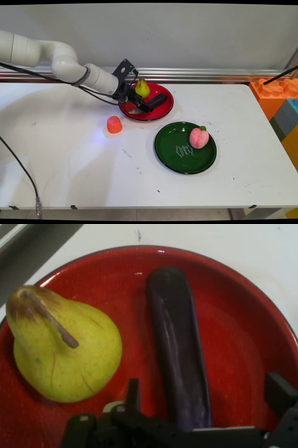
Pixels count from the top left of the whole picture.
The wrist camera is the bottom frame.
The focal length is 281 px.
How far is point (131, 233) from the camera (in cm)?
31.4
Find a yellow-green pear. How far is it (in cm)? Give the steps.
Pixel: (63, 350)
Opposite edges: (10, 329), (116, 370)
Size in the image = √((116 - 10)² + (370 - 329)²) = 114 px
Physical size ≈ 7.4 cm
Depth = focal length × physical size / size in the image = 281 × 7.4 / 114 = 18.2 cm
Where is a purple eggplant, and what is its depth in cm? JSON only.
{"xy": [180, 359], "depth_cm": 21.4}
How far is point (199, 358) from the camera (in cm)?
21.5
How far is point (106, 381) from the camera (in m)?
0.201
